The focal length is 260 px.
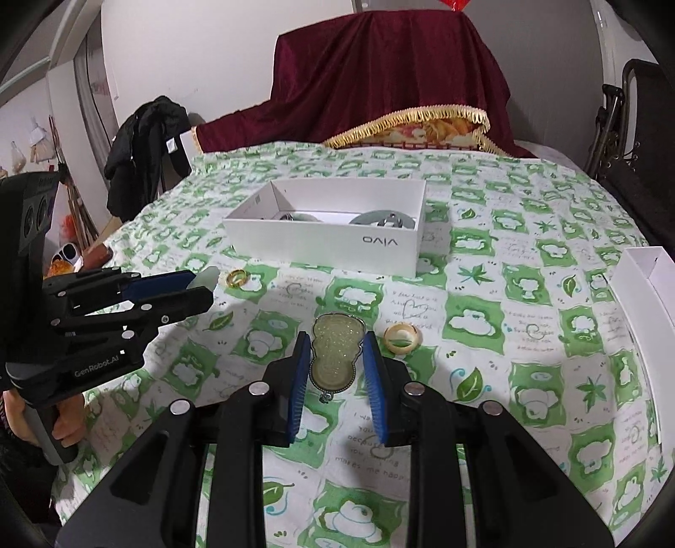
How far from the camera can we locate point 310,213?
1.009 ft

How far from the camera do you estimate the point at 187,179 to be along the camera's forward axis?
57.8 centimetres

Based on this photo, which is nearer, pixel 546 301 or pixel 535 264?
pixel 546 301

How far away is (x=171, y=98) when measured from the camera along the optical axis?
0.830 meters

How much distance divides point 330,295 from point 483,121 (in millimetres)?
384

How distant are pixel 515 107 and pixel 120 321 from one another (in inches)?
35.32

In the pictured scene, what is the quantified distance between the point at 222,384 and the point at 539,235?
0.319 m

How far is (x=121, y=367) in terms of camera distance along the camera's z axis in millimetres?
82

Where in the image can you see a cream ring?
[402, 336]

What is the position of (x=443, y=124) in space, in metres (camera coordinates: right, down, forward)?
(0.208, -0.292, 0.409)

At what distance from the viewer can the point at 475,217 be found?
0.809 ft

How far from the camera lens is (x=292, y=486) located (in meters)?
0.099

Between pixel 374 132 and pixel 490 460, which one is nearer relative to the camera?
pixel 490 460

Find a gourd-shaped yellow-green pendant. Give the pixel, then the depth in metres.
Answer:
(336,352), 0.120 metres

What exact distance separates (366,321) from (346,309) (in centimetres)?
1.9

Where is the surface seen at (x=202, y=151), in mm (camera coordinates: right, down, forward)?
(-364, -341, 584)

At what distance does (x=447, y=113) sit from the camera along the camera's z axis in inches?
14.98

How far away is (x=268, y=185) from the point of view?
29.6cm

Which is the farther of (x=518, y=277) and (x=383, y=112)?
(x=383, y=112)
